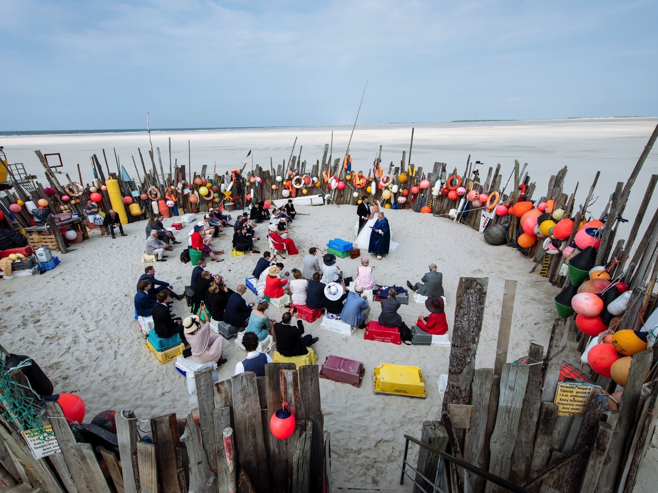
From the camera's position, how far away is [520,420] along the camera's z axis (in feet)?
9.58

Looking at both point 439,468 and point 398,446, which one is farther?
point 398,446

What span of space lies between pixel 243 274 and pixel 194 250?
1.48 meters

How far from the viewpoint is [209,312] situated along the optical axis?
6.59 m

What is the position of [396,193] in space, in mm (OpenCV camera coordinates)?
(2632, -2075, 13922)

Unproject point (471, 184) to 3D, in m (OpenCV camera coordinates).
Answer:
(4.82, -2.10, 12.15)

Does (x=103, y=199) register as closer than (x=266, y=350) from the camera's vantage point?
No

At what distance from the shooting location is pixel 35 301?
743 centimetres

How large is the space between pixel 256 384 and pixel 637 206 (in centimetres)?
1603

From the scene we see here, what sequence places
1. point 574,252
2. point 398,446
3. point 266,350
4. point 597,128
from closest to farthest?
point 398,446 < point 266,350 < point 574,252 < point 597,128

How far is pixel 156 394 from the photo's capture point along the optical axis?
5015 mm

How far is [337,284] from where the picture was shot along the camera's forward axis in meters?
6.56

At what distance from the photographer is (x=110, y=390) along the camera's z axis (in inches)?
201

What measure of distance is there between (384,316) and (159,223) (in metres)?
7.64

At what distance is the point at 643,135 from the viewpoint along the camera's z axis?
41.1 metres

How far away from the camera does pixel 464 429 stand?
9.63 ft

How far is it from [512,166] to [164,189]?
20467mm

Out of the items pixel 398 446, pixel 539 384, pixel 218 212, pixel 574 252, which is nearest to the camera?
pixel 539 384

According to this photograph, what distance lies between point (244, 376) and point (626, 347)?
4264mm

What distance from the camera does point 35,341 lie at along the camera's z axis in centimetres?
613

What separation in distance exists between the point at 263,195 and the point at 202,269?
8154mm

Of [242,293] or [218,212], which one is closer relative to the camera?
[242,293]

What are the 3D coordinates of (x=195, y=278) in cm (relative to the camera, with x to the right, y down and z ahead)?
(-285, 69, 726)
